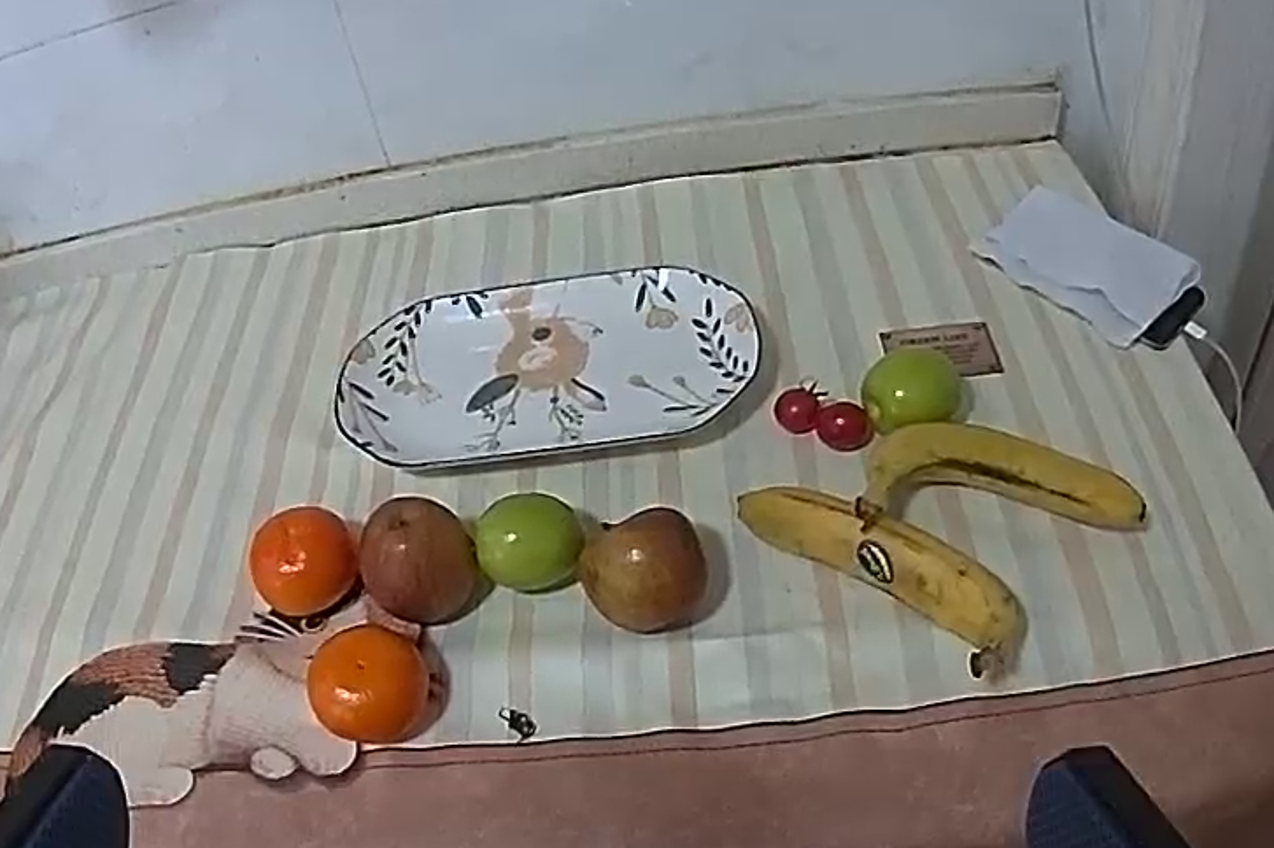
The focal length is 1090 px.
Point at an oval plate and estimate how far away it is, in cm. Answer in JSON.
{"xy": [607, 358], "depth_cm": 71.8}
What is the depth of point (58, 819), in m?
0.10
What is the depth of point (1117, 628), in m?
0.52
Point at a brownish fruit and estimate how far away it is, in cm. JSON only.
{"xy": [647, 572], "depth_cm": 54.6}
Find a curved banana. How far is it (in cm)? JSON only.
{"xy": [812, 524], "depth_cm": 57.9}
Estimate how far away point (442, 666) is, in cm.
58.4
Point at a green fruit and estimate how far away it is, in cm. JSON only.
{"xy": [530, 540], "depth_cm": 57.9}
